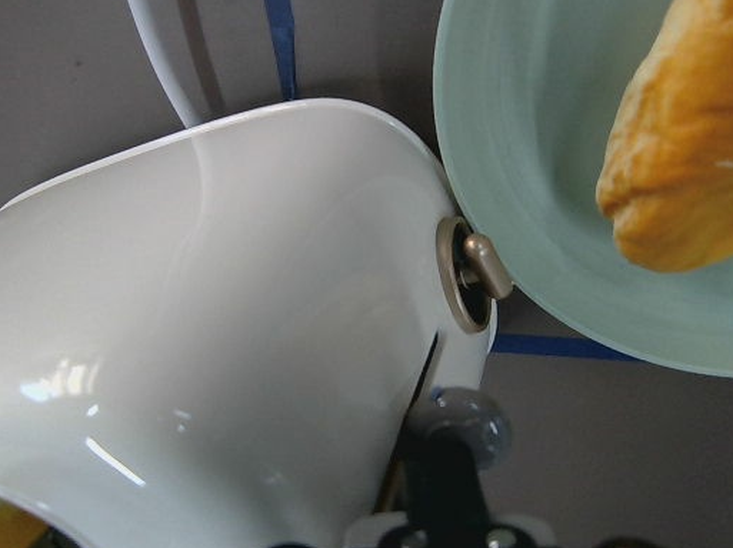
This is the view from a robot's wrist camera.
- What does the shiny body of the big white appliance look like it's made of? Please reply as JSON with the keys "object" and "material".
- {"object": "white appliance", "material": "glossy plastic"}
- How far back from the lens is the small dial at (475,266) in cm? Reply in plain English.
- The distance between the lens and the small dial at (475,266) is 21.1 centimetres.
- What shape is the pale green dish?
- It looks round, though part of it is out of view.
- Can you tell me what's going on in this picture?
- A glossy white appliance with a bronze-coloured control sits on a grey surface marked with blue tape, beside a pale green plate holding a golden-brown piece of bread or pastry, with part of a gripper at the bottom edge.
